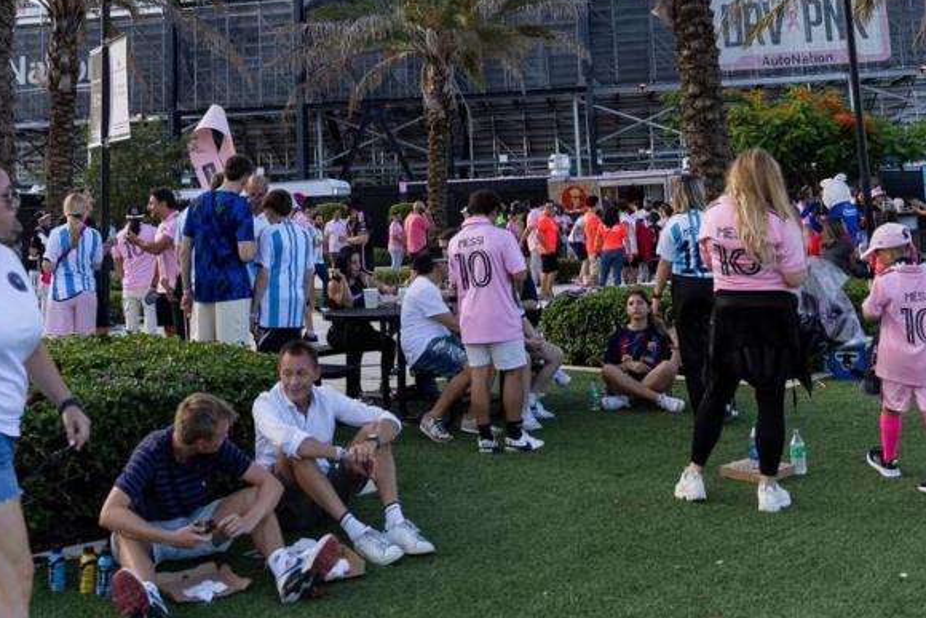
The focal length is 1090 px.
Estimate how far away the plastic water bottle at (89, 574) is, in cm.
453.5
